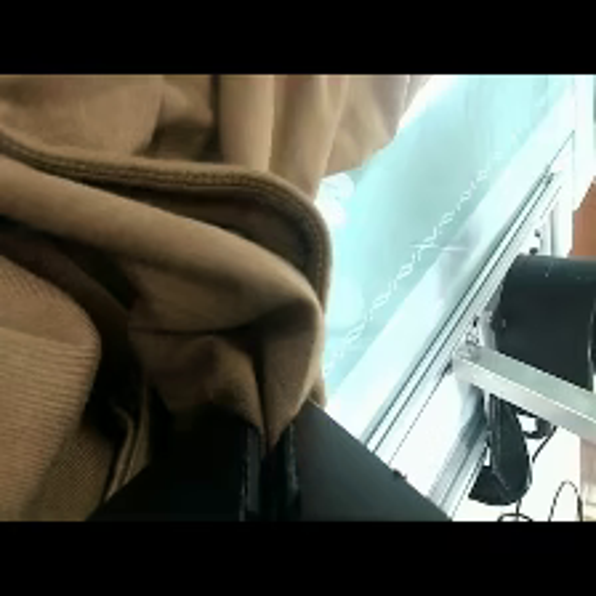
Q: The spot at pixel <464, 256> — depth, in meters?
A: 0.489 meters
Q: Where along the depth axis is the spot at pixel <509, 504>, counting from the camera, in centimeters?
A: 57.1 centimeters
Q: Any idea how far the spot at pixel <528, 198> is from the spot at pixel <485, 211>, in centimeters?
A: 11.0 centimeters
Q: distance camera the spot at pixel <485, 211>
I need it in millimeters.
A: 513 millimeters
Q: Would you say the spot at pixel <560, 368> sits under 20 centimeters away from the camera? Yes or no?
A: no
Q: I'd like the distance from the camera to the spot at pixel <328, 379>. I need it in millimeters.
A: 351 millimeters
